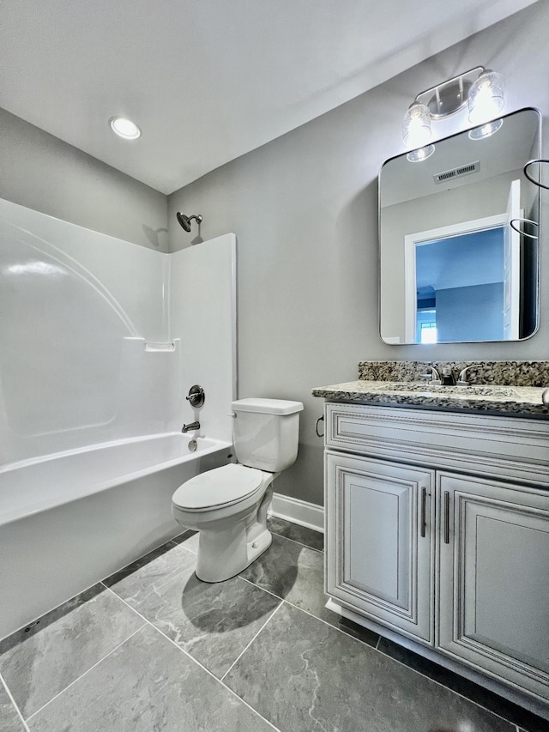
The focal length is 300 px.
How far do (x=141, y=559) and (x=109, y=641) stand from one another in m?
0.47

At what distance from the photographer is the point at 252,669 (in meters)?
1.00

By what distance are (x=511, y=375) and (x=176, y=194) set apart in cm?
267

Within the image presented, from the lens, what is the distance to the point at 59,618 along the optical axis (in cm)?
121

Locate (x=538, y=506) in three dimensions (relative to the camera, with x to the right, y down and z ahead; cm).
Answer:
(70, 37, 79)

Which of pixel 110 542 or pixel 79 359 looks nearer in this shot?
pixel 110 542

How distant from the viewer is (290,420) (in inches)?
65.7

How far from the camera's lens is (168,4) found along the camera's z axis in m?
1.21

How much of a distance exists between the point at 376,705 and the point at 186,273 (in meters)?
2.52

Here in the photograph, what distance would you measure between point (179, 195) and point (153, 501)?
7.63 ft

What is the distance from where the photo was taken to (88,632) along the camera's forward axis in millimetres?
1140

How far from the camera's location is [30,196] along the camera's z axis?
179 cm

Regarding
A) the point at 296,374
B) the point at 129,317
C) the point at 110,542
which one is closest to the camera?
the point at 110,542

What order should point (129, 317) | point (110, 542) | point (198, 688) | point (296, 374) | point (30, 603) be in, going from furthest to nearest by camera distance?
point (129, 317) > point (296, 374) > point (110, 542) > point (30, 603) > point (198, 688)

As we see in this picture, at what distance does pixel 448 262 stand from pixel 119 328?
2.11 meters

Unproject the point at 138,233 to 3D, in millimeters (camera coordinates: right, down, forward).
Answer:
(-1084, -1053, 2381)

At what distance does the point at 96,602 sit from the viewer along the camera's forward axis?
4.21 ft

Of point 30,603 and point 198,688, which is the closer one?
point 198,688

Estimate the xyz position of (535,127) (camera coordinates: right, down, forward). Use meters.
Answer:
(1.05, -0.96, 1.20)

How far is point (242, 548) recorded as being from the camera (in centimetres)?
148

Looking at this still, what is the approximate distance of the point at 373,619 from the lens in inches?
41.8

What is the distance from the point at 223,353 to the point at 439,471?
157 cm

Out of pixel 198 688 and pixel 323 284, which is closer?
pixel 198 688
